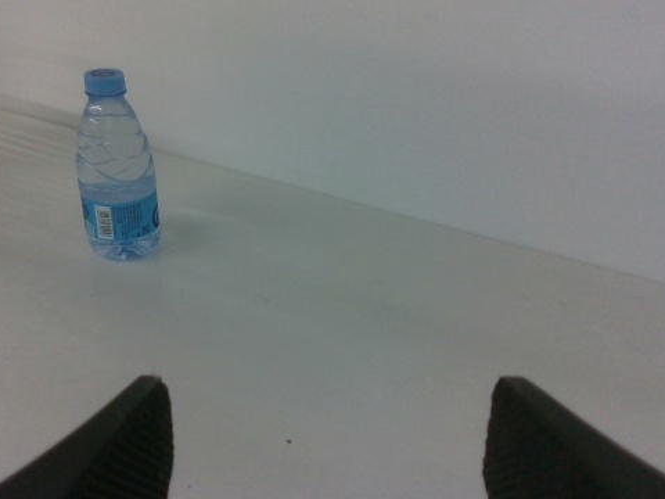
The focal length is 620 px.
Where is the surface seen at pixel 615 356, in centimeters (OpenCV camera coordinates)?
(22.0, 8.4, 50.6)

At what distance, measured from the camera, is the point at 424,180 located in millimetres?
655

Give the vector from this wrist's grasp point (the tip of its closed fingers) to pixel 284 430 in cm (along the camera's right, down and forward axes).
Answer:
(-3.1, 8.5, 28.6)

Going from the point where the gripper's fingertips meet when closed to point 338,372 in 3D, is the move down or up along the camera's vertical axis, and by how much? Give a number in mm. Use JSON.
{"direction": "down", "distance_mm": 57}

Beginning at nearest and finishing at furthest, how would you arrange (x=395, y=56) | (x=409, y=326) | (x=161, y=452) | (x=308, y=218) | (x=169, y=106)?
(x=161, y=452)
(x=409, y=326)
(x=395, y=56)
(x=308, y=218)
(x=169, y=106)

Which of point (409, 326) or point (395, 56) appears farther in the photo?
point (395, 56)

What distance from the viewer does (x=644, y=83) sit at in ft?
1.738

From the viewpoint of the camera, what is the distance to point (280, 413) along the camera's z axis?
419 mm

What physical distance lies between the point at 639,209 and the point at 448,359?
24.1 cm

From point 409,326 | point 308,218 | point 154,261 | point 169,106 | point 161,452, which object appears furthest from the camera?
point 169,106

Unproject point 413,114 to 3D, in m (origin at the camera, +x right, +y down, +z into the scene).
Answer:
(0.079, -0.133, 0.624)

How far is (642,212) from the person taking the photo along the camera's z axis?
0.582 m

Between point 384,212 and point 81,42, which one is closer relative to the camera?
point 384,212

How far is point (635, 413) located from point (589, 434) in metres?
0.406

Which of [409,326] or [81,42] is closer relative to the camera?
[409,326]

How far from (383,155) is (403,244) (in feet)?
0.322

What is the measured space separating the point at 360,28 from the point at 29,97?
50.0cm

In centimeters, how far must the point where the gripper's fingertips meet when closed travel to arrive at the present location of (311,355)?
35.8

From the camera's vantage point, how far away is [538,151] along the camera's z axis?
59.3 centimetres

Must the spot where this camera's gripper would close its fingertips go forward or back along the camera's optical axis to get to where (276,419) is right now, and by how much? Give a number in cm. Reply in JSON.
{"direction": "forward", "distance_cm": 29.4}

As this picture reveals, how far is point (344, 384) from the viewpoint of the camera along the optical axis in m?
0.449

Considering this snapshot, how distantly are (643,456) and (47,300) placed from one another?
0.450m

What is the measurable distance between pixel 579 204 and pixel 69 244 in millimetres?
479

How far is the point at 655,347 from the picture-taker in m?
0.522

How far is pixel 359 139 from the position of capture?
66.1 cm

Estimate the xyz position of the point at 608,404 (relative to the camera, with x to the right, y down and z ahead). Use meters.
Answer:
(0.195, 0.109, 0.458)

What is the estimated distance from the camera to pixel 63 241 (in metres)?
0.580
